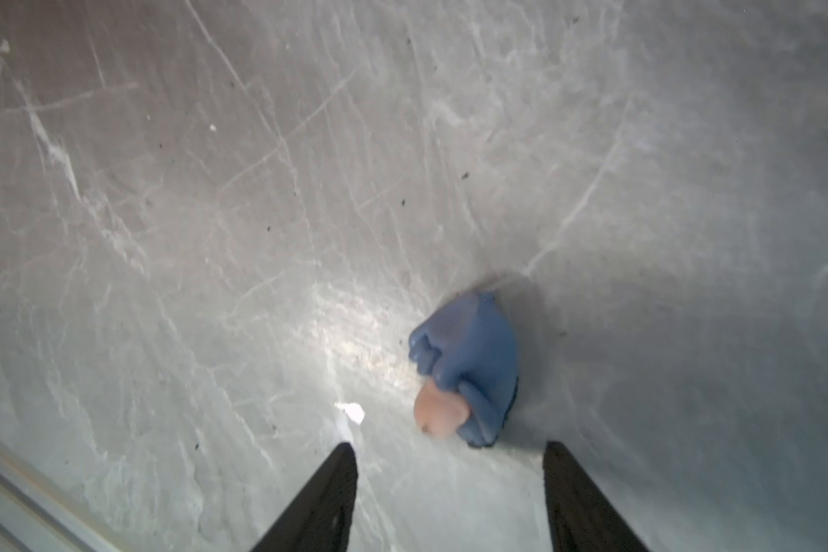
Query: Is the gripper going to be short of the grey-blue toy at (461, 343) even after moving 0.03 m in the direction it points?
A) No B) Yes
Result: A
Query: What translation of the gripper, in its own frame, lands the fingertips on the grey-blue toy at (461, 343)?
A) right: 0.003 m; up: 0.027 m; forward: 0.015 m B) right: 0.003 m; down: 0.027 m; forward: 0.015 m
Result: A
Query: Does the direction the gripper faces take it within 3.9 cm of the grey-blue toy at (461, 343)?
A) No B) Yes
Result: B
